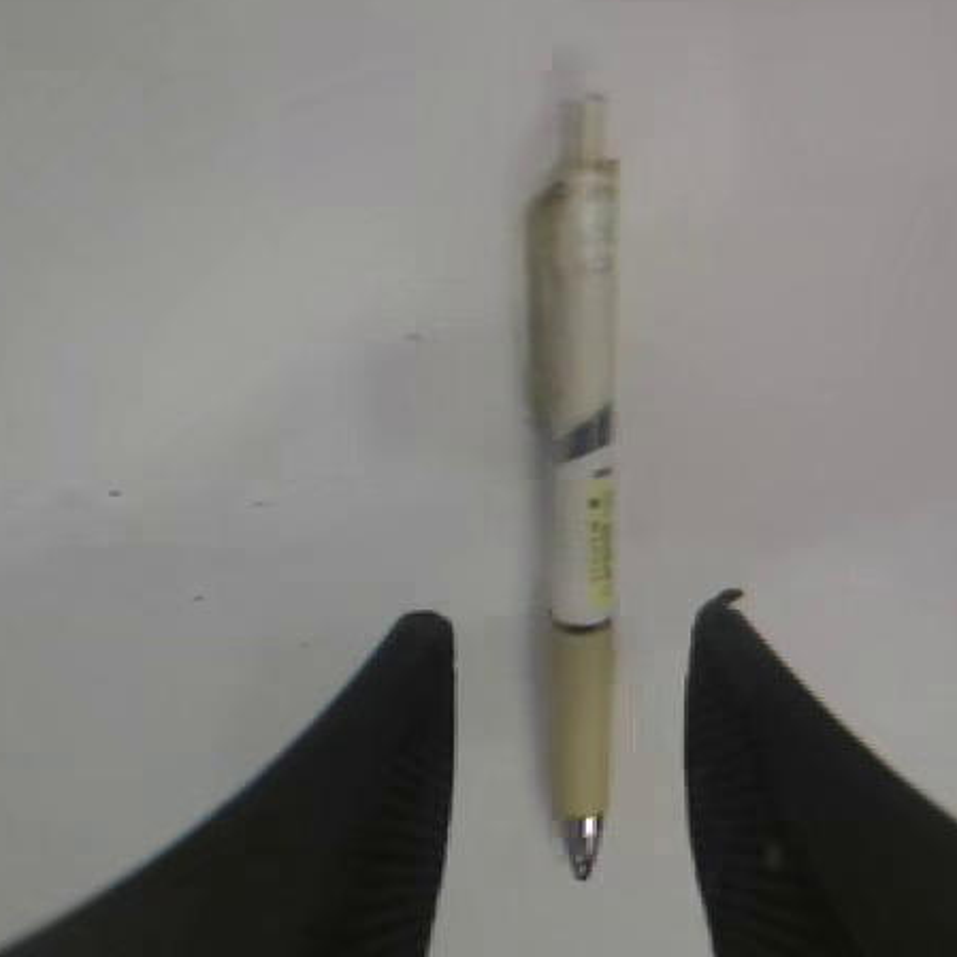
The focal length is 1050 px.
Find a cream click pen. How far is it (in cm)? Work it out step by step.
Location: (585, 508)
Edges: (572, 96), (572, 868)
Size in the image = 868 - 96 = 772 px
Actual size ≈ 14.3 cm
Distance = focal length * actual size / size in the image = 1050 * 14.3 / 772 = 19.4 cm
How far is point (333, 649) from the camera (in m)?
0.194
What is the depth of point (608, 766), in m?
0.201
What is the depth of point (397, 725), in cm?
9.1
